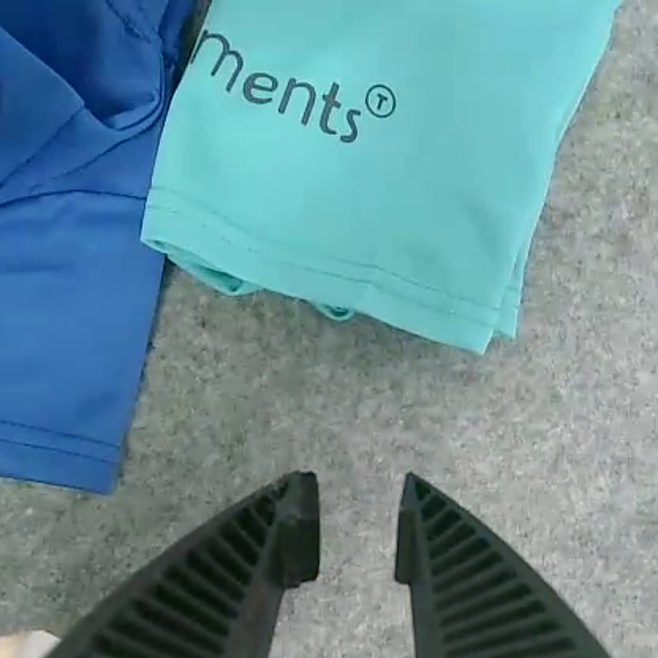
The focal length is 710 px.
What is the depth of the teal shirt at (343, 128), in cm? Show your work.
Real size ≈ 13.5 cm
Edge pixels: (178, 90), (551, 177)
Size in pixels = √((551 - 178)² + (177 - 90)²) = 383 px
Depth = focal length · real size / size in pixels = 710 · 13.5 / 383 = 25.0 cm
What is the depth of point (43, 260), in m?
0.242
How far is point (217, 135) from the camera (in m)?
0.234
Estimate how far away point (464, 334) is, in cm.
25.5
